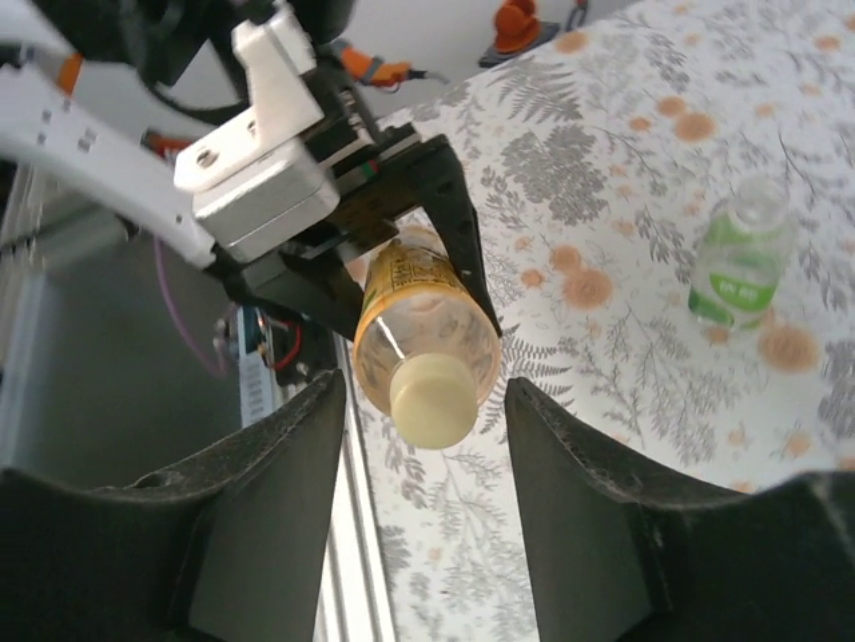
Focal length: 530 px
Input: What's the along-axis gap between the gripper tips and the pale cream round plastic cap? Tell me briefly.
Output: 1 cm forward.
